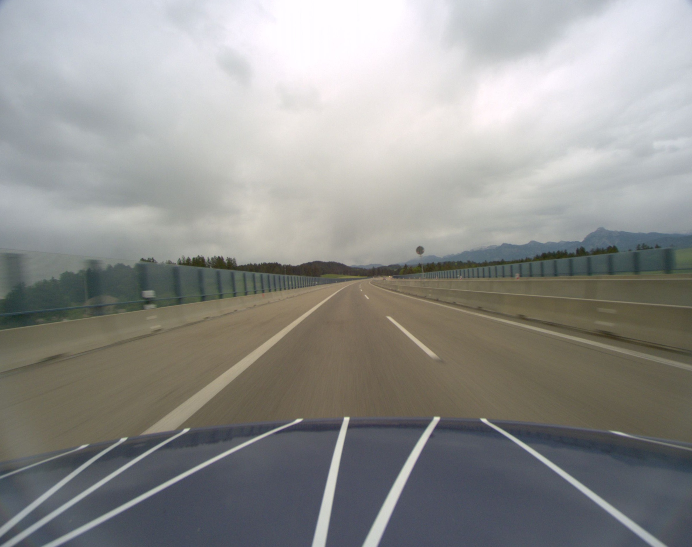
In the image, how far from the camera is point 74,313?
7477 millimetres

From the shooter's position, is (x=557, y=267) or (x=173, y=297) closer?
(x=173, y=297)

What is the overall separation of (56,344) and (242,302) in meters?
10.2

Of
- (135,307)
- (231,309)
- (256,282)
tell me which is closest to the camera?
(135,307)

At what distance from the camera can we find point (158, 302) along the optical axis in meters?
11.1

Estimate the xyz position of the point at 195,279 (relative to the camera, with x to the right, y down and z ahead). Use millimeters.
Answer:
(-7810, 306, 13788)

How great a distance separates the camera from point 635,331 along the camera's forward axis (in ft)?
18.4

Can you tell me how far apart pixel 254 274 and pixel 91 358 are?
1616cm

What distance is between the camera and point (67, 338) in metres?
6.09

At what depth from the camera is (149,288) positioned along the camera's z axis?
10784mm

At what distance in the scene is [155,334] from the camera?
8.60 meters

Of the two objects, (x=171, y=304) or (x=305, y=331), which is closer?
(x=305, y=331)

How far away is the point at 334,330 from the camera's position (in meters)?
8.85

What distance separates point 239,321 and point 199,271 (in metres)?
4.59

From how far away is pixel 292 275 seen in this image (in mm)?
36629

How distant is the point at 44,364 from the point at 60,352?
0.44 metres

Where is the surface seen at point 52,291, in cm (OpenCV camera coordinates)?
(-794, 50, 723)

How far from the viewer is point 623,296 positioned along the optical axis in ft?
24.7

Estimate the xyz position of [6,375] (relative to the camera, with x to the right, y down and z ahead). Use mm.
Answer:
(-6225, 1864, 4833)

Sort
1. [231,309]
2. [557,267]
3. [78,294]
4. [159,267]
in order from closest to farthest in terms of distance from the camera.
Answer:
[78,294]
[159,267]
[231,309]
[557,267]

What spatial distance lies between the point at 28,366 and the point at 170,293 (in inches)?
271

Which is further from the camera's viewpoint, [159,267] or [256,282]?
[256,282]

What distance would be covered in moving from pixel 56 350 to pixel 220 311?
7.42 meters
